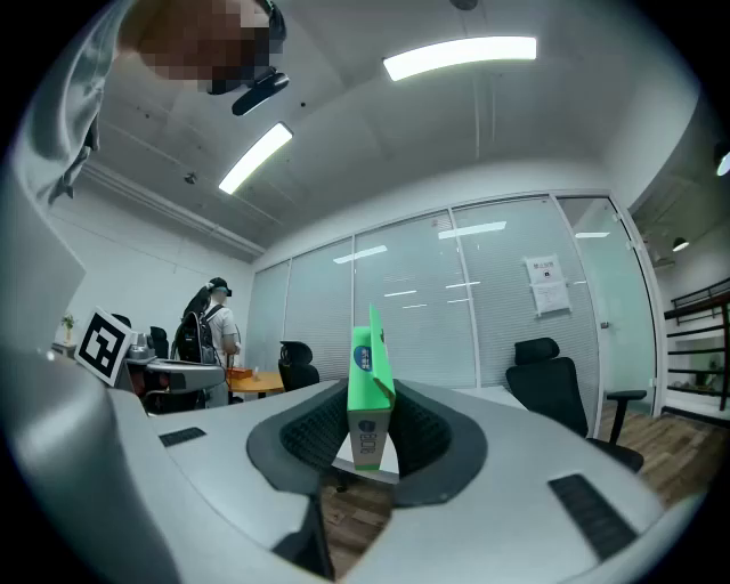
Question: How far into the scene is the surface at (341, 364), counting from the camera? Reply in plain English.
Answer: Relative to the camera, the surface at (341, 364) sits at a depth of 6.0 ft.

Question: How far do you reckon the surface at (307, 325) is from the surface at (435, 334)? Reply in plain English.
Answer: In the real scene, the surface at (307, 325) and the surface at (435, 334) are separated by 5.2 ft, point to point.

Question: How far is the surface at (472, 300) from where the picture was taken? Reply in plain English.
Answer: Looking through the camera, the surface at (472, 300) is about 4.5 ft away.

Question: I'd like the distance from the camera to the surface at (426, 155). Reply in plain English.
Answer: Along the camera's viewing axis, the surface at (426, 155) is 6.8 ft out.

